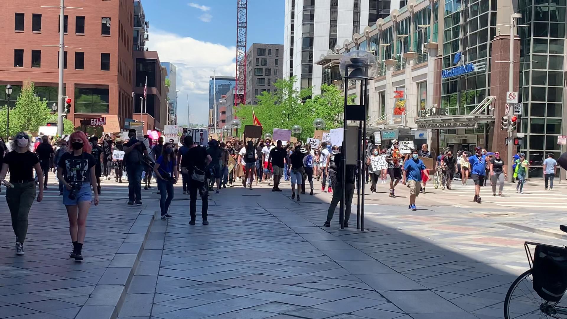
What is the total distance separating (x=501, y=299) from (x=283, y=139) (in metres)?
28.0

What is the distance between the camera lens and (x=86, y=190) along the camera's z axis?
8234mm

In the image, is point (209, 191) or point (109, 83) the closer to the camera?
point (209, 191)

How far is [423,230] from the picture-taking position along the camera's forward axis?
1305 cm

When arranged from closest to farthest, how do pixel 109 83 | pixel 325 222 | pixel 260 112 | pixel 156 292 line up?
pixel 156 292 < pixel 325 222 < pixel 109 83 < pixel 260 112

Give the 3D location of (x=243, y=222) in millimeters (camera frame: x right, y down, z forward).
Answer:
(-895, 1407, 13531)

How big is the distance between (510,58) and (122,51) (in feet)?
149

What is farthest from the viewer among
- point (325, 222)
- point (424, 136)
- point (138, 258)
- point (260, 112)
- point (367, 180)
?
point (260, 112)

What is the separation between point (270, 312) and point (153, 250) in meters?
4.09

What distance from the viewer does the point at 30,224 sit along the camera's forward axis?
11.6 metres

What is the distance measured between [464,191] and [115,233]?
66.1 ft

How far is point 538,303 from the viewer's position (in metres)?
5.16

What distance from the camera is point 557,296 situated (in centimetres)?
499

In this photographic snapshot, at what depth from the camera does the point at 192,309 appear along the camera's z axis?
6.29 m

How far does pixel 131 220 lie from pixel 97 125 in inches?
1142

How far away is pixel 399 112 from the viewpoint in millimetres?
53031

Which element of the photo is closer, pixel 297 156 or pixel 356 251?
pixel 356 251

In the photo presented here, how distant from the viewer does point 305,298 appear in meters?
6.79

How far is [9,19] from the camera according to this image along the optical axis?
5875 cm

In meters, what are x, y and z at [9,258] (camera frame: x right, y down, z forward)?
(-3.65, 1.32, 8.10)

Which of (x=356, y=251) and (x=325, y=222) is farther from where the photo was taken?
(x=325, y=222)

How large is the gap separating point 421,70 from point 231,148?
89.8 ft

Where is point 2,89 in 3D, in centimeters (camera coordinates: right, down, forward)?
(-2732, -682, 5925)
